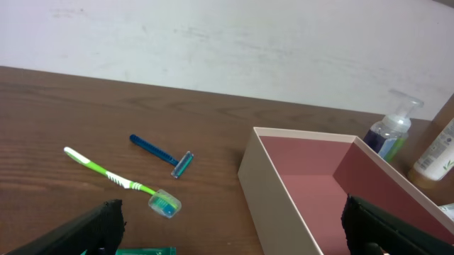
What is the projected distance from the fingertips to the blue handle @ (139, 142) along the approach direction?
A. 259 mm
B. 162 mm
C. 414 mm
A. 259 mm
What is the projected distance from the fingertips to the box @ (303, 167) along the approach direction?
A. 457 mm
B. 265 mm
B. 265 mm
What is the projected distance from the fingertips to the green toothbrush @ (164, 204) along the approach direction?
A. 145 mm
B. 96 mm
A. 145 mm
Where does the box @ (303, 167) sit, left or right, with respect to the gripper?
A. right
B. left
A. right
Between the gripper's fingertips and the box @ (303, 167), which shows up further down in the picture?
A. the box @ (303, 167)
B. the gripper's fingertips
B. the gripper's fingertips
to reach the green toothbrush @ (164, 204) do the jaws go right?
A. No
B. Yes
A. No
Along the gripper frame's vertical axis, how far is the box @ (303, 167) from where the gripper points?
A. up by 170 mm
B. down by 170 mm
B. down by 170 mm
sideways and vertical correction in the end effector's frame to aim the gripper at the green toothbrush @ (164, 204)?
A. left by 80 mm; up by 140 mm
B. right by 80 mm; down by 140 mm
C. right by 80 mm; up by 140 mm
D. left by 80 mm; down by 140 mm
D. left by 80 mm; down by 140 mm
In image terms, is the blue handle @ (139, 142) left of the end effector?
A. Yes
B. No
A. Yes
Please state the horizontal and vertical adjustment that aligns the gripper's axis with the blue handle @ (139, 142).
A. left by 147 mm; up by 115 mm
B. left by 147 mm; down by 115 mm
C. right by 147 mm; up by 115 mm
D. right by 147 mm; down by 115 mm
B. left by 147 mm; down by 115 mm
